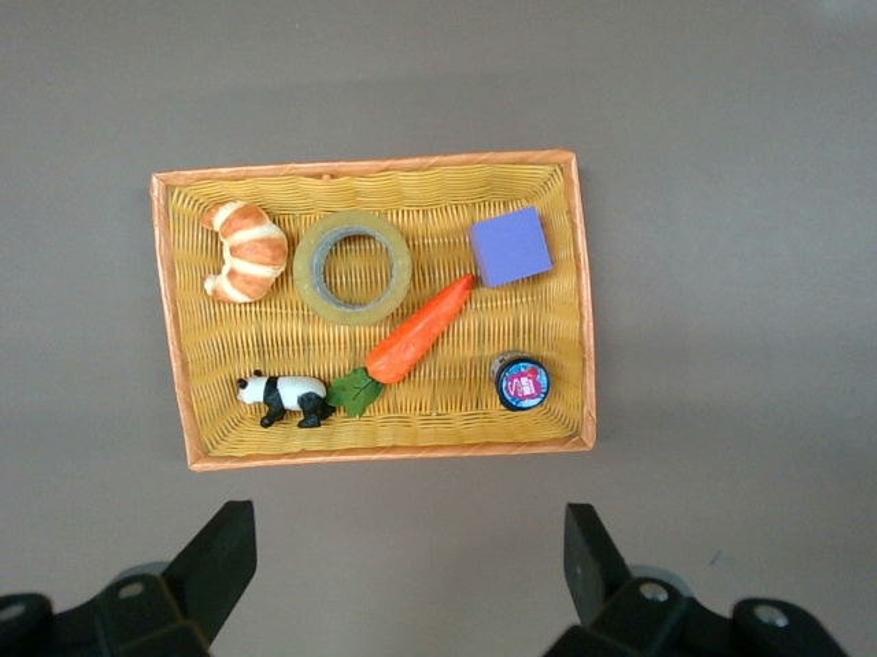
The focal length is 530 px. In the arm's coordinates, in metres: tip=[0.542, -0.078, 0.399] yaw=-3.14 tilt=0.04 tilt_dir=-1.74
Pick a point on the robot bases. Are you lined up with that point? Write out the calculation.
Robot bases: at (222, 568)
Going straight down, the gripper lands at: (431, 373)
Error right in the picture ≈ -0.044 m
Error up in the picture ≈ 0.007 m (measured in the arm's xy plane; from this camera angle, the point appears below the landing spot)
Picture right, in the arm's axes = (cos(yaw), sin(yaw)) = (cos(-3.14), sin(-3.14)) = (-1.000, -0.002)
Picture up, in the arm's axes = (-sin(yaw), cos(yaw)) = (0.002, -1.000)
Move = error right * picture right + error up * picture up = -0.044 * (-1.000, -0.002) + 0.007 * (0.002, -1.000) = (0.044, -0.007) m
Goal = tip + move = (0.542, -0.078) + (0.044, -0.007) = (0.586, -0.085) m
Length of the move = sqrt(0.044^2 + (-0.007)^2) = 0.045 m
Lined up (within 0.02 m)? 0.045 >= 0.02, so no
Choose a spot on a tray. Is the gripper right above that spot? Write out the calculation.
Tray: at (369, 163)
Going straight down, the gripper lands at: (431, 373)
Error right in the picture ≈ -0.053 m
Error up in the picture ≈ 0.203 m
Picture right, in the arm's axes = (cos(yaw), sin(yaw)) = (cos(-3.14), sin(-3.14)) = (-1.000, -0.002)
Picture up, in the arm's axes = (-sin(yaw), cos(yaw)) = (0.002, -1.000)
Move = error right * picture right + error up * picture up = -0.053 * (-1.000, -0.002) + 0.203 * (0.002, -1.000) = (0.053, -0.203) m
Goal = tip + move = (0.542, -0.078) + (0.053, -0.203) = (0.595, -0.281) m
Length of the move = sqrt(0.053^2 + (-0.203)^2) = 0.210 m
Lined up (within 0.02 m)? 0.210 >= 0.02, so no
